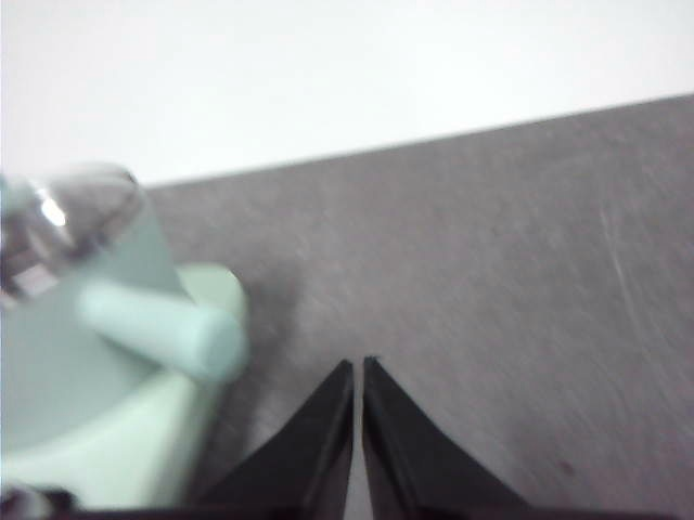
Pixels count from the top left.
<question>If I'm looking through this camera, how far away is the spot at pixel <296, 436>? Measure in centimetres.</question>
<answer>Close to 8.5 cm.</answer>
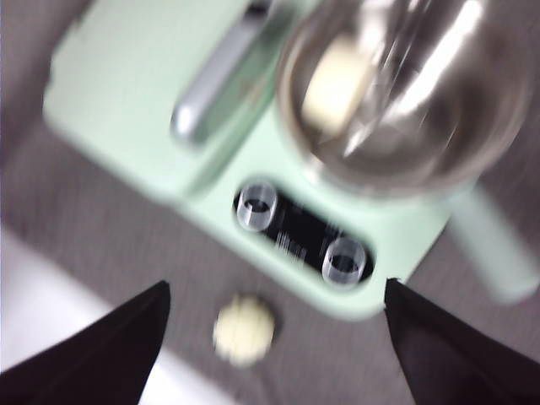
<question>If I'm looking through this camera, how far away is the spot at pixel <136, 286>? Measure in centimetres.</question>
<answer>Close to 39.8 cm.</answer>
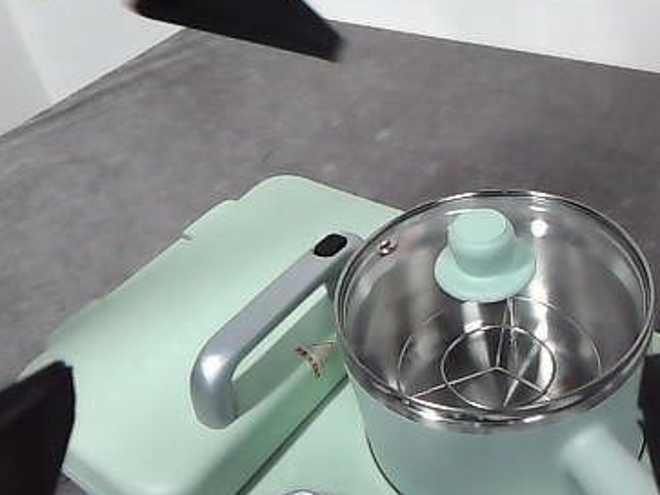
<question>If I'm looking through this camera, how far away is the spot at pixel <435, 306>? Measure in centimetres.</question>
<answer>Close to 44.3 cm.</answer>
